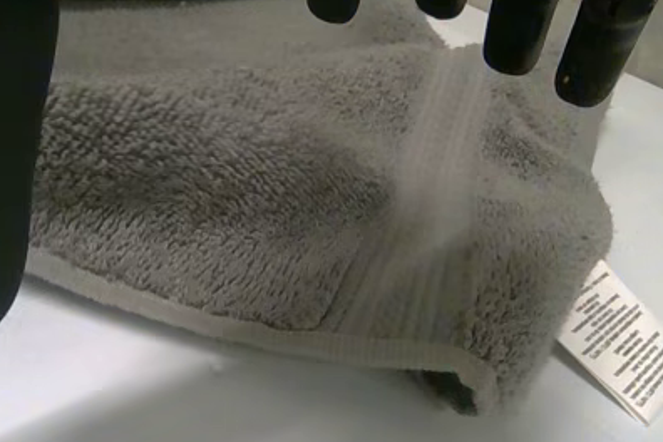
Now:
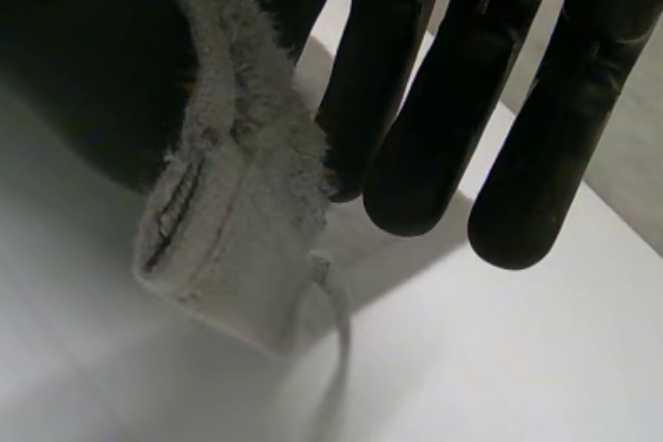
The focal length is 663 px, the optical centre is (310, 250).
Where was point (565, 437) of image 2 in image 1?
out of view
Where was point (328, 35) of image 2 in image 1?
[608, 115]
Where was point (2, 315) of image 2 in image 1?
out of view
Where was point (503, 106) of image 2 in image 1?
out of view
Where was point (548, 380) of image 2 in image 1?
out of view
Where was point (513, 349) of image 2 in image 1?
out of view
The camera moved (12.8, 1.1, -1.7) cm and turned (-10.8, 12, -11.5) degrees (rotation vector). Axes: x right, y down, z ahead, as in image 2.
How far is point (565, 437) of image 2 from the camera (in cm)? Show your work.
Same point in image 1: out of view, so can't triangulate
Depth by eye ≈ 33.9 cm
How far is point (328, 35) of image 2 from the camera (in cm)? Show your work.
Same point in image 1: (608, 115)
Lens distortion: small
With the camera's turn undone = (608, 115) rotated by (10.8, -12, 11.5) degrees = (496, 42)
Parallax in x = 496 - 328 = 168 px
Pixels from centre = 496 - 310 = 186 px
Depth = (focal length × move right - pixels from centre × move ahead) / parallax = (663 × 12.8 - 186 × (-1.7)) / 168 = (8486.4 - (-316.2)) / 168 = 8802.6 / 168 = 52.4 cm
